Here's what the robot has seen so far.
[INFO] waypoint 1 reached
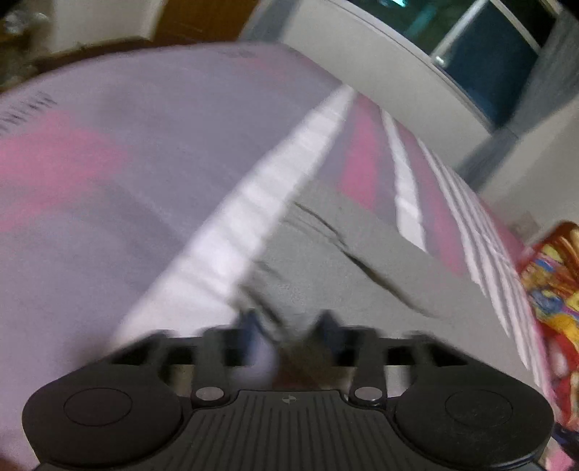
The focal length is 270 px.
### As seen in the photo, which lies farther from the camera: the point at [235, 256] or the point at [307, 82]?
the point at [307, 82]

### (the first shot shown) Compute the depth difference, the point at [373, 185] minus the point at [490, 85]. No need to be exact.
-37 in

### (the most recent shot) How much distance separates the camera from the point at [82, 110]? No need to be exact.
7 in

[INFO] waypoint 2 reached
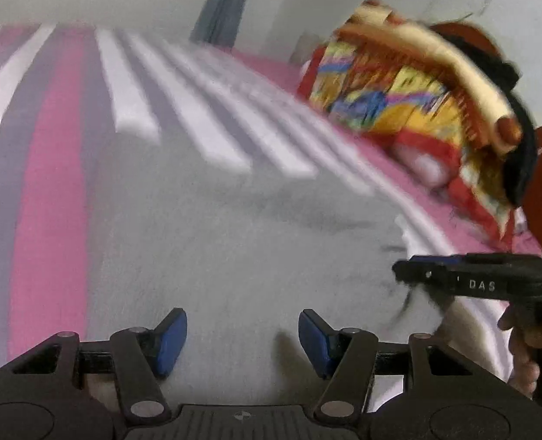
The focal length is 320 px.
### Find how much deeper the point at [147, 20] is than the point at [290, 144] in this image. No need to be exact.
41 in

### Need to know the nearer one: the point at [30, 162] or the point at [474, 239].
the point at [30, 162]

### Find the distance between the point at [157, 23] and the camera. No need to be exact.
62 in

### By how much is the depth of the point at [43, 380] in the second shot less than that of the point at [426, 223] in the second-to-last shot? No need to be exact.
14 in

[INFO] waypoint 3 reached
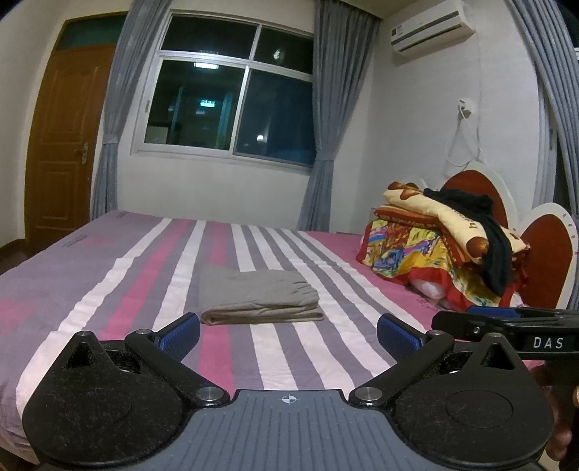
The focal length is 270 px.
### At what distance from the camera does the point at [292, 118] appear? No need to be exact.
89 in

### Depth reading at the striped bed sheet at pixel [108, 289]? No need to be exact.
22 in

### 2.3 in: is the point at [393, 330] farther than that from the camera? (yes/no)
yes

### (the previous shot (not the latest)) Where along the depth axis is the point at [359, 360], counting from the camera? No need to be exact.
3 in

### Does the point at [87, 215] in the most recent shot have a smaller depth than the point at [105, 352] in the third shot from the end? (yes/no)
no

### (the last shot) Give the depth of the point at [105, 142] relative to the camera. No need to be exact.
65 in

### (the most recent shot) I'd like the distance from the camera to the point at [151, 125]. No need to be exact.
75 in

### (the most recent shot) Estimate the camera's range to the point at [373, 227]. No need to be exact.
51 in

